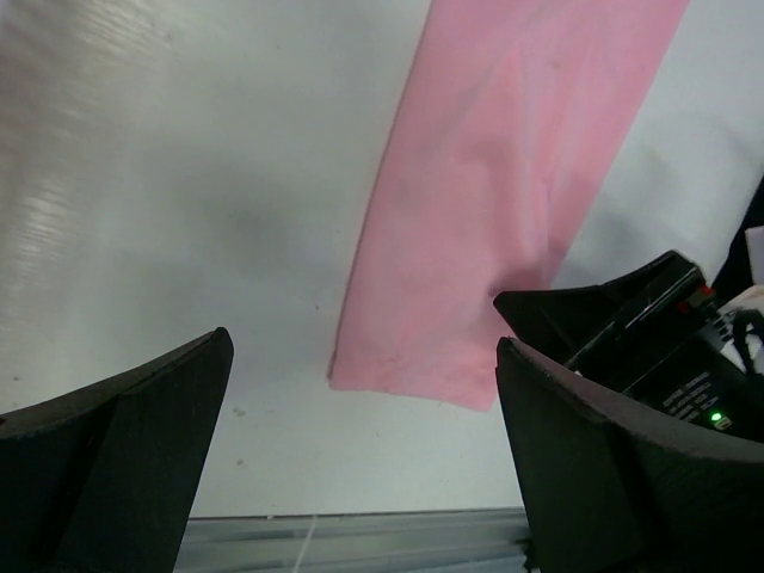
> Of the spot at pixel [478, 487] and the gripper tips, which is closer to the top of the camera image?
The gripper tips are closer to the top edge than the spot at pixel [478, 487].
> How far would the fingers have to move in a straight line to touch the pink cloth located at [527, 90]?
Looks like 245 millimetres.
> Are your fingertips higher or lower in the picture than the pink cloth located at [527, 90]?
In the picture, the fingertips appear lower than the pink cloth located at [527, 90].
